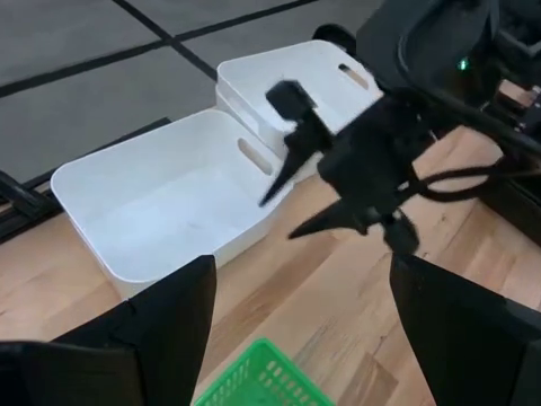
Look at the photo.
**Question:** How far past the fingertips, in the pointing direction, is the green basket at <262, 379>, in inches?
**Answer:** 5.5 in.

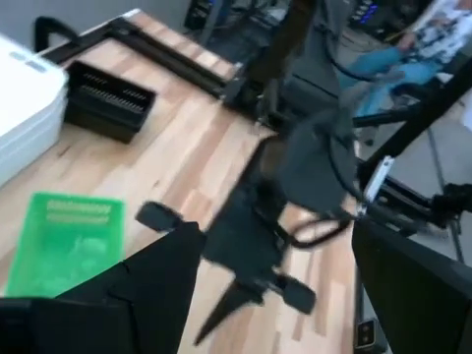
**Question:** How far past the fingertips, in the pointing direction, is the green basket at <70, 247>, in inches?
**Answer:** 10.9 in.

